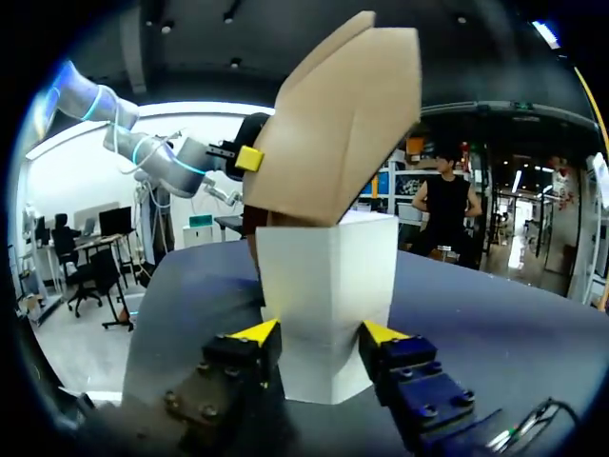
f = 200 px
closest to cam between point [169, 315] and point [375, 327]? point [375, 327]
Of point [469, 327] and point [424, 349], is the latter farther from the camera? No
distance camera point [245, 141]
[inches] 10.0
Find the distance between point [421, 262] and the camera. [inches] 19.8
